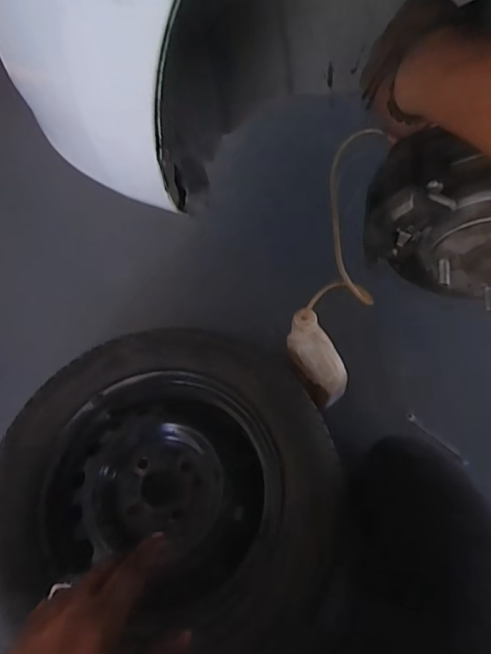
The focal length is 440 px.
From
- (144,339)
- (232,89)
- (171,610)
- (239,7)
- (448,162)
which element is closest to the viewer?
(448,162)

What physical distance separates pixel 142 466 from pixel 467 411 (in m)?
0.650

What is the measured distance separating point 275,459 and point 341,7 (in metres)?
0.646

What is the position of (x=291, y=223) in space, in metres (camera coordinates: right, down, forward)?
(0.095, -0.217, 0.917)

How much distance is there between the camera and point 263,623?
0.645 m

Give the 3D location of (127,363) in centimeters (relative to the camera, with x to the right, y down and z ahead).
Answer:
(-21.9, 6.7, 82.6)

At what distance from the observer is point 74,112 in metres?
0.470

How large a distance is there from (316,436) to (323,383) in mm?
113

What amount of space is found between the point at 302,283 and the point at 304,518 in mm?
448

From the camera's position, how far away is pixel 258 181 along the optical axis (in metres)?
0.878

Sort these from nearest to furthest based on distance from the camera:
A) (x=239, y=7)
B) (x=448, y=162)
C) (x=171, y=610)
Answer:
(x=448, y=162) → (x=239, y=7) → (x=171, y=610)

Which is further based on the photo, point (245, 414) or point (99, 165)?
point (245, 414)

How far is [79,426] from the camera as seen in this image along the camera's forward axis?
30.70 inches

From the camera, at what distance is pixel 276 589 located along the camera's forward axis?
0.660m

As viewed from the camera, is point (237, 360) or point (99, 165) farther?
point (237, 360)

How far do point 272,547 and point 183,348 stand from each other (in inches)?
14.53

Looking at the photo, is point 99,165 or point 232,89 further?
point 232,89

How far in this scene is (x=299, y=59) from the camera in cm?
57.0

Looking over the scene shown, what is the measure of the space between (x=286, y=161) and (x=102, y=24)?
1.579 ft

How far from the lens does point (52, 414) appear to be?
79.0cm

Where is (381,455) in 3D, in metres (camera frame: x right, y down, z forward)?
(0.246, 0.231, 0.813)

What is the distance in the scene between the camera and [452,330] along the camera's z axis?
0.949 meters

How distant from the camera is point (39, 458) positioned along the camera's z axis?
757mm
